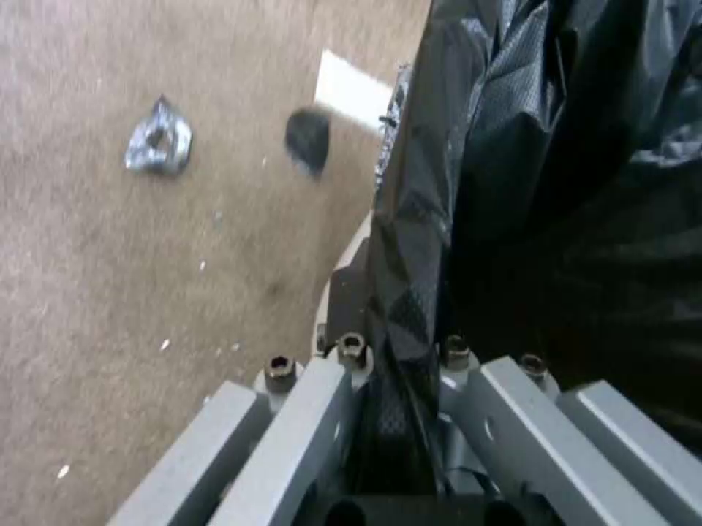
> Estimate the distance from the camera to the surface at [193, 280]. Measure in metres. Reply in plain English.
Along the camera's viewing axis, the surface at [193, 280] is 0.338 m out.
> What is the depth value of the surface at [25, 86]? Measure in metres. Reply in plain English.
The distance between the camera and the surface at [25, 86] comes out to 0.307 m.
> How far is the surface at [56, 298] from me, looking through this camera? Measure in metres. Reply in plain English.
The surface at [56, 298] appears at a camera distance of 0.295 m.
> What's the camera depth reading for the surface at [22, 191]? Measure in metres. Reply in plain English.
The z-distance from the camera to the surface at [22, 191] is 0.296 m.
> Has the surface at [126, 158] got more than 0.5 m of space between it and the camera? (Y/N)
N
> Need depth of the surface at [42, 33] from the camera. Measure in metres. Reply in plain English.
The surface at [42, 33] is at a depth of 0.318 m.
